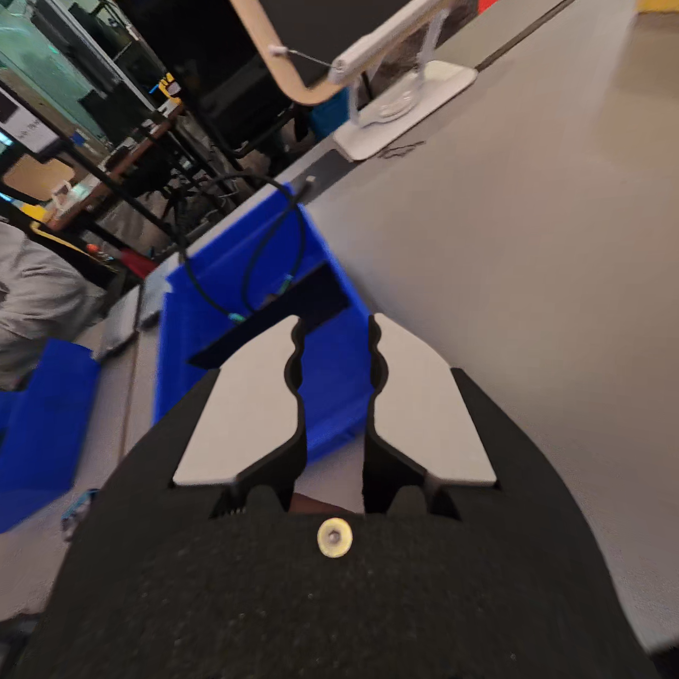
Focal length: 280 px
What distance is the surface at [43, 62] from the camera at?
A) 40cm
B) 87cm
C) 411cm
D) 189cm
C)
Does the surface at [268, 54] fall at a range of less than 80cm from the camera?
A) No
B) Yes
B)
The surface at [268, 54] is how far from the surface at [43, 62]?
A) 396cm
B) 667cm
B)
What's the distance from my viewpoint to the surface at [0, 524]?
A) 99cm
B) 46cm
B)
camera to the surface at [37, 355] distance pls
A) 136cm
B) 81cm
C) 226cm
B)
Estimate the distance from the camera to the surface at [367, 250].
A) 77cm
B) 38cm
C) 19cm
B)
